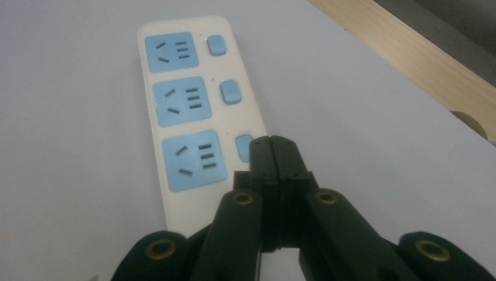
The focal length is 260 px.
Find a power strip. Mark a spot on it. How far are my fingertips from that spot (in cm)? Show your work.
Where the fingertips would meet: pixel (267, 155), depth ≈ 11.2 cm
Power strip: pixel (205, 118), depth ≈ 16.5 cm
Forward = object depth - fingertip depth = 16.5 - 11.2 = 5.3 cm
Right of the fingertips ≈ -3.6 cm
Down from the fingertips ≈ -2.0 cm
Total distance = sqrt(forward^2 + right^2 + down^2) = sqrt(5.3^2 + (-3.6)^2 + (-2.0)^2) = 6.7 cm
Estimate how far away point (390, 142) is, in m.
0.211
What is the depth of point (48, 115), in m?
0.184
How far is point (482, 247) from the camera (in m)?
0.187
